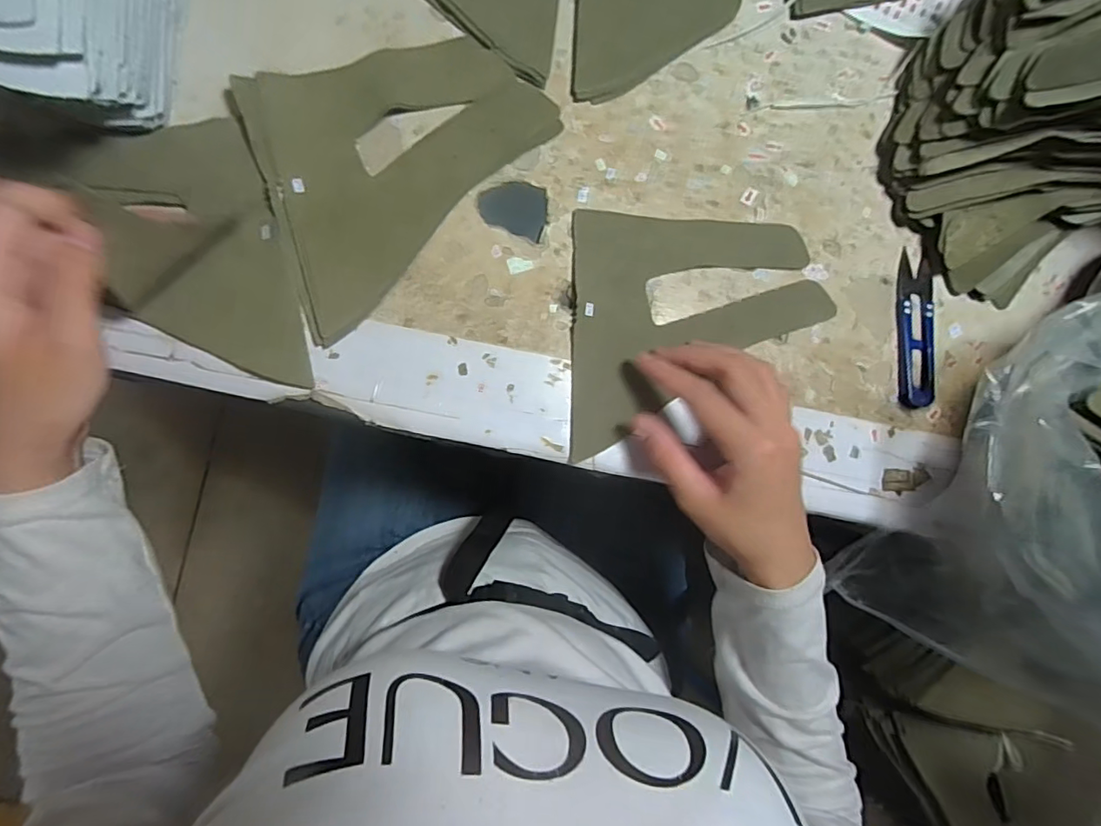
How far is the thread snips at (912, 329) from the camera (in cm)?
35.1
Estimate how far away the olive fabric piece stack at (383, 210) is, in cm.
31.7
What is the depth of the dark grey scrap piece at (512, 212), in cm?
33.0
